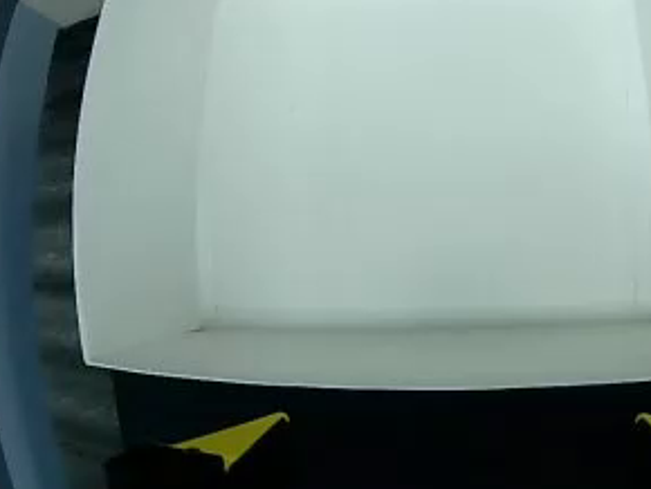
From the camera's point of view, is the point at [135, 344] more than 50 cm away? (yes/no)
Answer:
No.
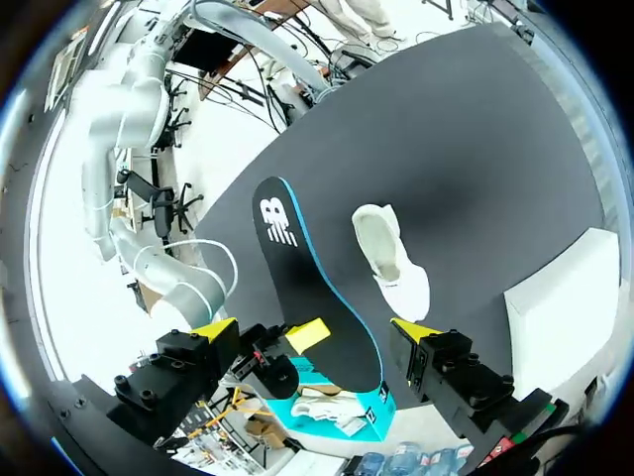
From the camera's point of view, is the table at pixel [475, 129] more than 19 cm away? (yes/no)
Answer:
Yes.
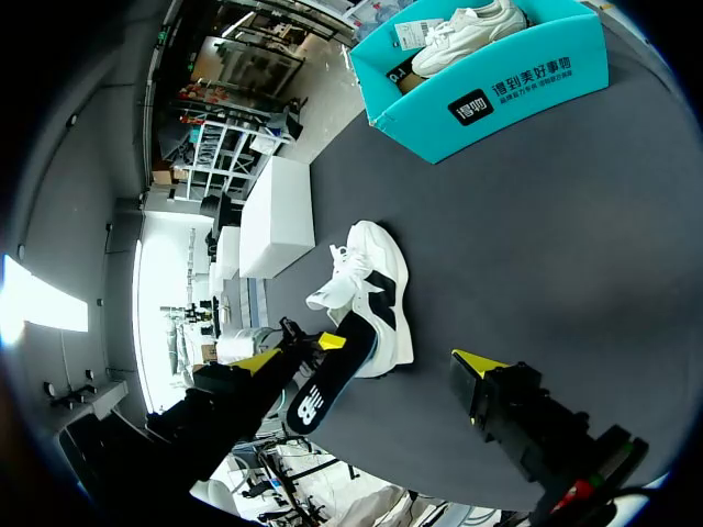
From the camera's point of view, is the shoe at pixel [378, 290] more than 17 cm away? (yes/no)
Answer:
Yes.
